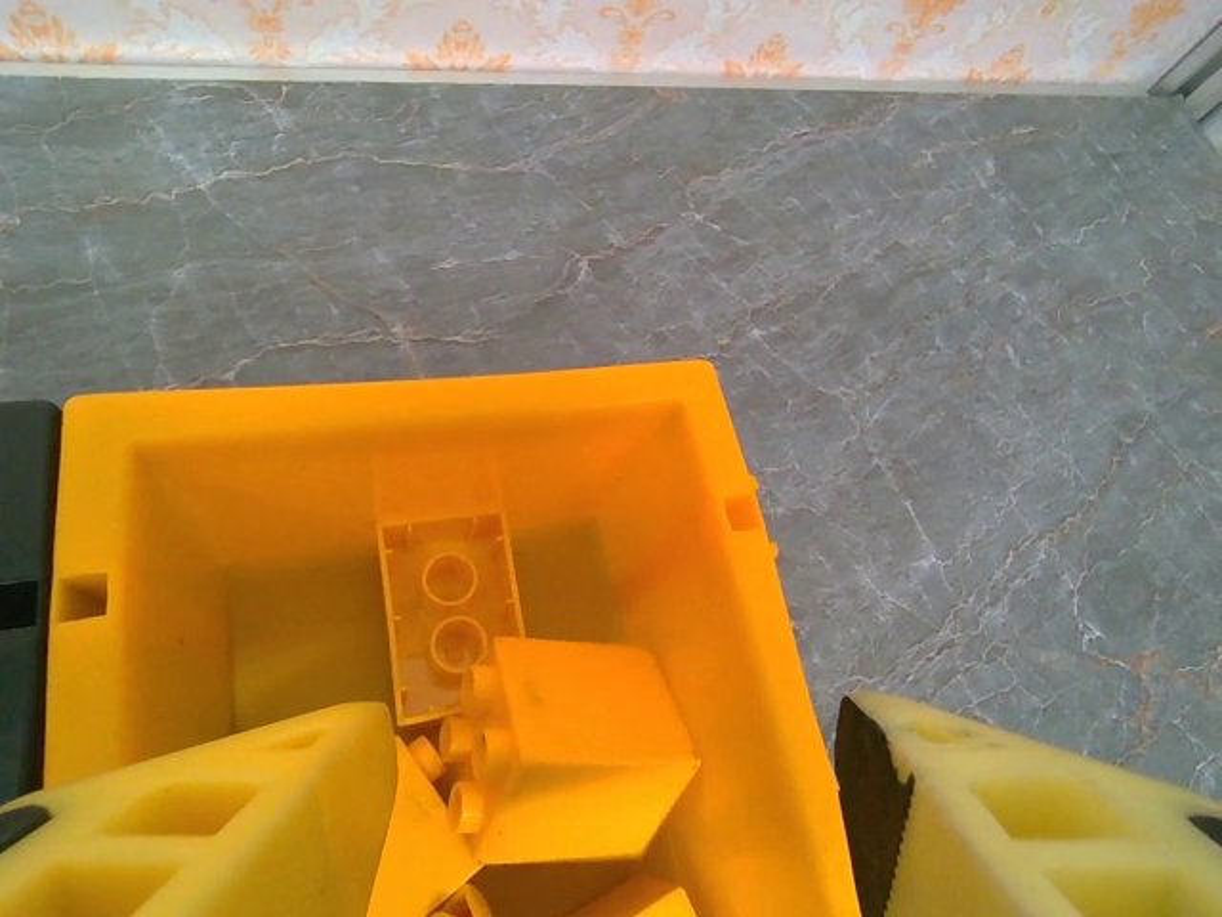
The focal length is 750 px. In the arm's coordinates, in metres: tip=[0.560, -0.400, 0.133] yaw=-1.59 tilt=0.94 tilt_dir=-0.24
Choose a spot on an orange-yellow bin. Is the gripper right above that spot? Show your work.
Orange-yellow bin: at (384, 396)
Spot straight below the gripper: (535, 766)
Error right in the image ≈ -0.034 m
Error up in the image ≈ 0.062 m
Image right, in the arm's axes = (cos(yaw), sin(yaw)) = (cos(-1.59), sin(-1.59)) = (-0.019, -1.000)
Image up, in the arm's axes = (-sin(yaw), cos(yaw)) = (1.000, -0.019)
Move = error right × image right + error up × image up = -0.034 × (-0.019, -1.000) + 0.062 × (1.000, -0.019) = (0.063, 0.033) m
Target = tip + move = (0.560, -0.400) + (0.063, 0.033) = (0.623, -0.367) m
Distance to move = √(0.063² + 0.033²) = 0.071 m
Lined up (within 0.02 m)? 0.071 ≥ 0.02, so no
